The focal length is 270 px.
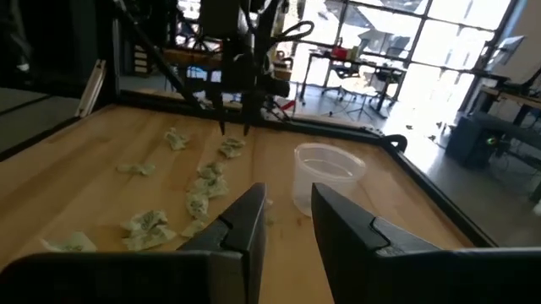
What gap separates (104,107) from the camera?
2.190ft

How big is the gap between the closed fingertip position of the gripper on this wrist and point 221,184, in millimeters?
336

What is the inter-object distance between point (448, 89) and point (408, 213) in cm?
462.1

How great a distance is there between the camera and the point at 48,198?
350 mm

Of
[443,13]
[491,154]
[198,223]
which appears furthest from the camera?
[443,13]

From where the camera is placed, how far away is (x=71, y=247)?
281 millimetres

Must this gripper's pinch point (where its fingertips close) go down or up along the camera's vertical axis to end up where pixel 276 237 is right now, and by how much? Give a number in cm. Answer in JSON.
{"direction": "down", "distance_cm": 9.5}

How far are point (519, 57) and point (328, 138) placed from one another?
12.936 feet

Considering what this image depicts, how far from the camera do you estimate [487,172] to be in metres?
3.041

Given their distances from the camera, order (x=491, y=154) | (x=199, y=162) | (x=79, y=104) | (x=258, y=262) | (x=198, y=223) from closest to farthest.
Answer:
(x=258, y=262)
(x=198, y=223)
(x=199, y=162)
(x=79, y=104)
(x=491, y=154)

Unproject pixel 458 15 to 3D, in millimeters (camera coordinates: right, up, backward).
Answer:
(2810, 1997, -4025)

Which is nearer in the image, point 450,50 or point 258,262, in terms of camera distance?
point 258,262

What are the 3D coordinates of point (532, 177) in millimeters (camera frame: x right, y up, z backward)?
(2726, -281, -2810)

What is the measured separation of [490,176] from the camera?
116.71 inches

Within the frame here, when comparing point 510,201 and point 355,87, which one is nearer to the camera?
point 510,201

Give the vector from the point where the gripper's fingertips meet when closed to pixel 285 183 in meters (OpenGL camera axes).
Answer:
(0.019, -0.040, -0.376)

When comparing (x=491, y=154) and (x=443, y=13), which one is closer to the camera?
(x=491, y=154)

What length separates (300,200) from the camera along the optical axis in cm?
41.5

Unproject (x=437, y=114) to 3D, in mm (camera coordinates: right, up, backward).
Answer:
(2569, 551, -4156)

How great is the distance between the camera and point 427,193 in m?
0.537

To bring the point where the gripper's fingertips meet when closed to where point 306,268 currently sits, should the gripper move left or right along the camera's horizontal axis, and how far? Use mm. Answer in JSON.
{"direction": "right", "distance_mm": 34}

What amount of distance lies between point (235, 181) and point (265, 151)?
5.86 inches

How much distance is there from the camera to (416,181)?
57.8 centimetres

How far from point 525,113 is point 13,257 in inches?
170.03

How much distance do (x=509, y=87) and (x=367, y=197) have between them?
3.996m

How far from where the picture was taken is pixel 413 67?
4.254 metres

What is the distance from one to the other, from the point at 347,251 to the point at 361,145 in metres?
0.702
